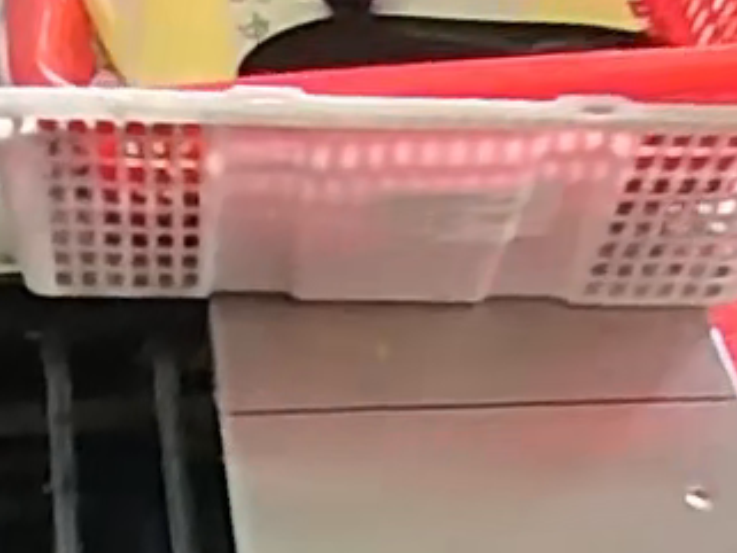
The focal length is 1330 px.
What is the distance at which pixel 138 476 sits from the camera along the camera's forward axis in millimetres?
1056

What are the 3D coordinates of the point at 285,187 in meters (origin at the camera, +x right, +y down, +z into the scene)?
(-0.045, -0.048, 0.716)

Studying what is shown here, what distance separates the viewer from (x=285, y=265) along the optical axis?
768 millimetres

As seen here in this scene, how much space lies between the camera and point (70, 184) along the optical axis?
0.701 metres

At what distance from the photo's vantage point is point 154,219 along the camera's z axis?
2.388 ft

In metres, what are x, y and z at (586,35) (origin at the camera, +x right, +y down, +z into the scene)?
(0.134, -0.149, 0.848)

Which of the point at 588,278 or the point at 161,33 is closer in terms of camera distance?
the point at 588,278

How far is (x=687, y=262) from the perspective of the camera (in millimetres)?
783

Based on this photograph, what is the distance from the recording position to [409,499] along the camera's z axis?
768 mm

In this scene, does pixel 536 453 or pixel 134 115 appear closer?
pixel 134 115

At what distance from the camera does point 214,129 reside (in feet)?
2.209

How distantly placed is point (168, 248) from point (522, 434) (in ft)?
0.743

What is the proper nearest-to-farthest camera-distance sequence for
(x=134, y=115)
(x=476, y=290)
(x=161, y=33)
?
1. (x=134, y=115)
2. (x=476, y=290)
3. (x=161, y=33)

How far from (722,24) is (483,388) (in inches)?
12.01

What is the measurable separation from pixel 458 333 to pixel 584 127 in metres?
0.170

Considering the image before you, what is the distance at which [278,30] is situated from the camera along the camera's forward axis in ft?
2.860

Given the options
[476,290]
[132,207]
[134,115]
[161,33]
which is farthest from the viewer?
[161,33]

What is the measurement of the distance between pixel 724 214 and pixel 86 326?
0.388 metres

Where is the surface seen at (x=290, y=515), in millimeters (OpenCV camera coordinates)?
(-45, 136, 758)

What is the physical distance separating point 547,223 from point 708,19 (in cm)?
23.6

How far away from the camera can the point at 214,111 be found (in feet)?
2.155

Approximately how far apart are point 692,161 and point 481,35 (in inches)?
7.35

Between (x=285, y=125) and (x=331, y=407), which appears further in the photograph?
(x=331, y=407)
